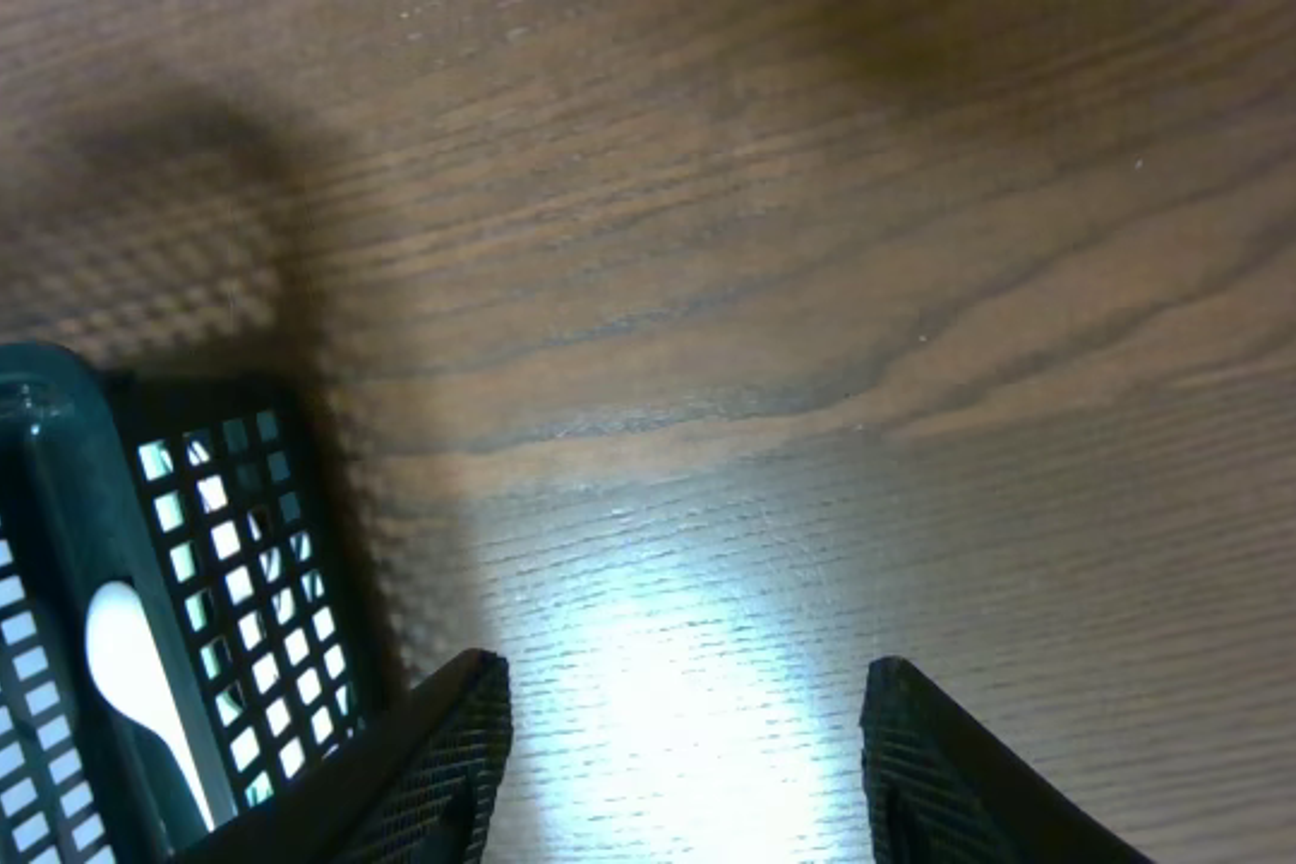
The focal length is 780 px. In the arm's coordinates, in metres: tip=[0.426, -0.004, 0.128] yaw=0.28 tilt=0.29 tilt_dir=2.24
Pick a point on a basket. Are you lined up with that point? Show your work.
Basket: pixel (104, 481)
Spot straight below the gripper: (737, 473)
Offset right in the picture ≈ -0.126 m
Offset up in the picture ≈ 0.013 m
Picture right, in the arm's axes = (cos(yaw), sin(yaw)) = (cos(0.28), sin(0.28)) = (0.961, 0.276)
Picture up, in the arm's axes = (-sin(yaw), cos(yaw)) = (-0.276, 0.961)
Move = offset right × picture right + offset up × picture up = -0.126 × (0.961, 0.276) + 0.013 × (-0.276, 0.961) = (-0.125, -0.022) m
Goal = tip + move = (0.426, -0.004) + (-0.125, -0.022) = (0.301, -0.026) m
Length of the move = √((-0.125)² + (-0.022)²) = 0.127 m
Lined up (within 0.02 m)? 0.127 ≥ 0.02, so no
